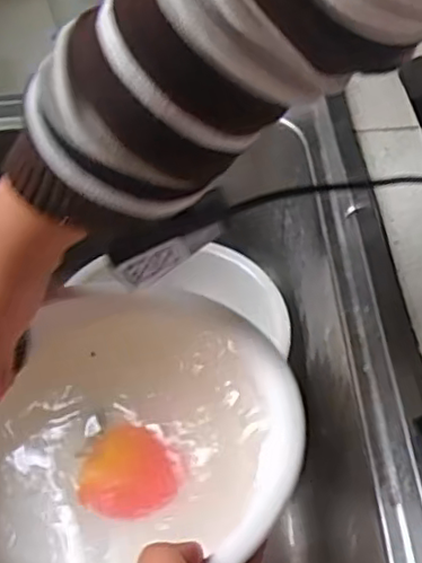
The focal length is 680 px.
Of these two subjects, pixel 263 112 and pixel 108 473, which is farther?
pixel 108 473

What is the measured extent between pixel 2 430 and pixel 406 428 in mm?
235

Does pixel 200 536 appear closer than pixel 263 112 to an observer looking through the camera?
No

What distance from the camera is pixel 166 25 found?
0.253 m

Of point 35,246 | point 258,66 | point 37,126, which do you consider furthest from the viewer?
point 35,246

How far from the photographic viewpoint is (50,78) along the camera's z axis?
288mm

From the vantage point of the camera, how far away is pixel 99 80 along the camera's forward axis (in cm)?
28.6

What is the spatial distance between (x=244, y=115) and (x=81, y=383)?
0.689 feet

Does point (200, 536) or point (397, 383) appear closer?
point (200, 536)

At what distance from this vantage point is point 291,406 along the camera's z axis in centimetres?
37.2

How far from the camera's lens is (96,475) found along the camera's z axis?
38.6 centimetres

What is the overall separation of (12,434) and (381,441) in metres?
0.217

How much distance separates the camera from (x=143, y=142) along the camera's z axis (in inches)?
11.57

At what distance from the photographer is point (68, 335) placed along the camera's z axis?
0.438m

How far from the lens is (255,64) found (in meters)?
0.267

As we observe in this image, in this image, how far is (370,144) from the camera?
0.525m

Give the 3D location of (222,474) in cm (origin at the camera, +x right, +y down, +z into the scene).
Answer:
(0.6, 10.4, 37.3)

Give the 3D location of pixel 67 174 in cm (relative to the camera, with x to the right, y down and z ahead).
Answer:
(-6.4, -4.8, 29.5)

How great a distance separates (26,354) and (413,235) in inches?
10.68

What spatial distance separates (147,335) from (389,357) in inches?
5.80

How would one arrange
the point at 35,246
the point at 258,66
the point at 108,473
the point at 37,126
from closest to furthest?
the point at 258,66, the point at 37,126, the point at 35,246, the point at 108,473

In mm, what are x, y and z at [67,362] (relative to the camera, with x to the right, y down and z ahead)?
(-93, 52, 433)

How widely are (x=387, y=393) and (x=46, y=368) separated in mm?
207
